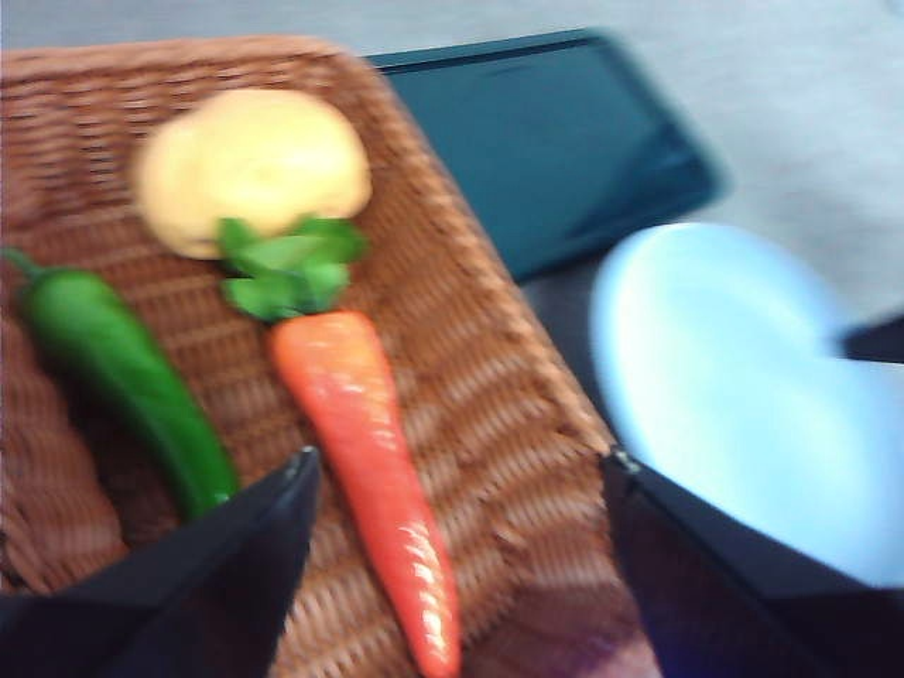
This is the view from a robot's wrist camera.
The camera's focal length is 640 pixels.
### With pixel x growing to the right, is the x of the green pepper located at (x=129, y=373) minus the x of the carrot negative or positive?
Negative

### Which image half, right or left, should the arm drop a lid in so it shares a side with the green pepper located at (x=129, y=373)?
Left

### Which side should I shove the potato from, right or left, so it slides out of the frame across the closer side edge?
Right

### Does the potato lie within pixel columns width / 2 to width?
No

